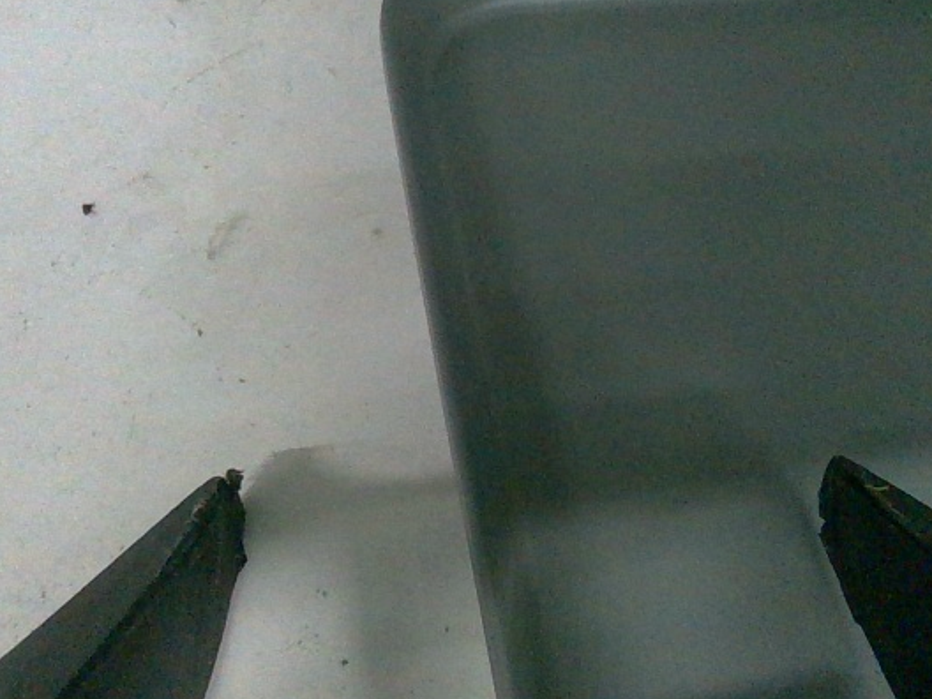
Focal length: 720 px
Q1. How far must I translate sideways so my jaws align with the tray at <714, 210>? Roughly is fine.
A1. Right 4 centimetres

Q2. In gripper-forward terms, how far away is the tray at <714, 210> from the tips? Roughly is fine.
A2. 6 centimetres

